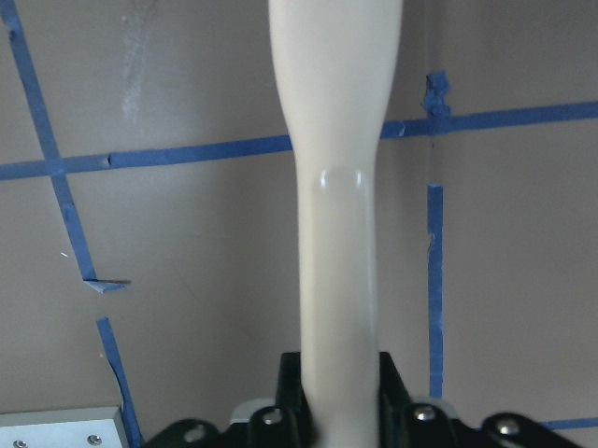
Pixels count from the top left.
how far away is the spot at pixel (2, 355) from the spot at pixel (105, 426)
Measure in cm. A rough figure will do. Somewhere around 9 cm.
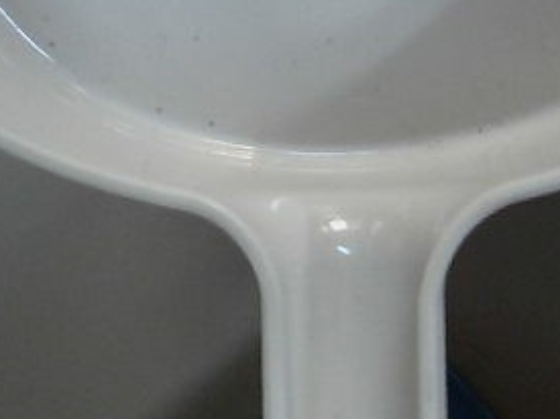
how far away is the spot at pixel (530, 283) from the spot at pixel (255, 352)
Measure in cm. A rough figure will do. Somewhere around 7 cm.
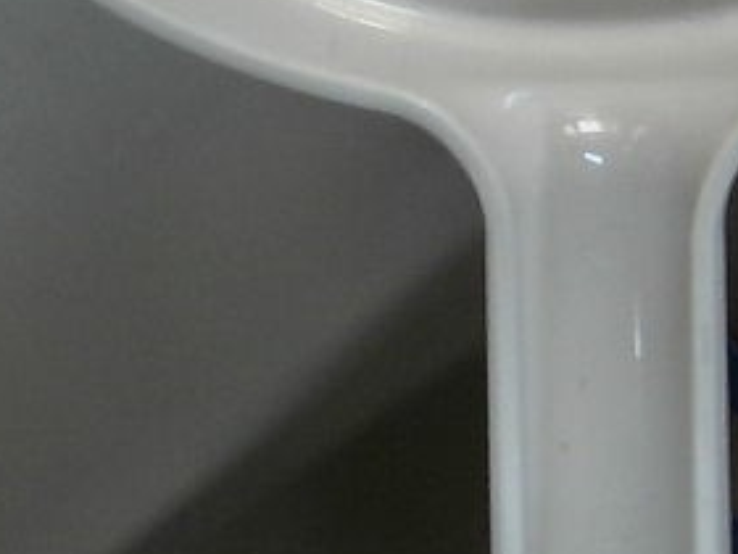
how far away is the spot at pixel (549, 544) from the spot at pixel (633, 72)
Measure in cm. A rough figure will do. Somewhere around 6 cm.
